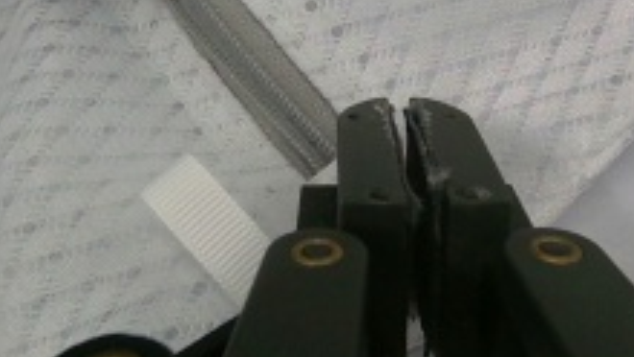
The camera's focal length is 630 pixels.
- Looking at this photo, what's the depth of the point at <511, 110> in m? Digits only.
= 0.100
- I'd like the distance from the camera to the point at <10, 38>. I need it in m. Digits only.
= 0.134
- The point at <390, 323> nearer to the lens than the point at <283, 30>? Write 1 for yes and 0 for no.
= 1
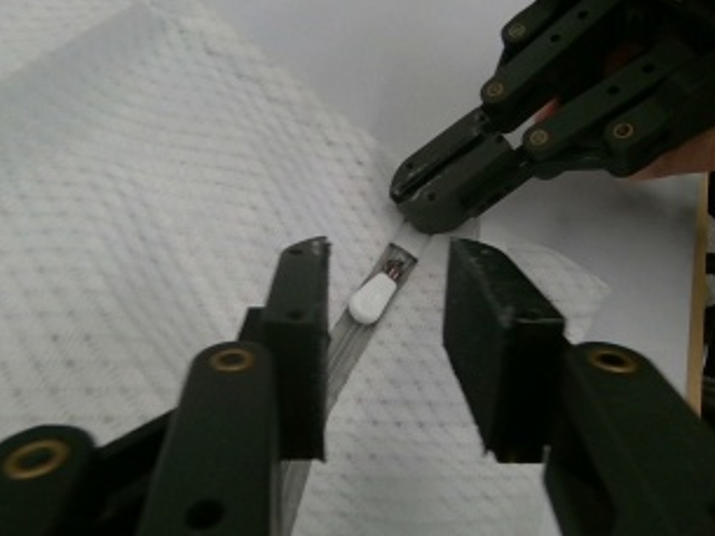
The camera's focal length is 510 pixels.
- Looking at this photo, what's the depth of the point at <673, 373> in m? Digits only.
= 0.212
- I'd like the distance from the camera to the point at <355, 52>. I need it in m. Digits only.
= 0.218
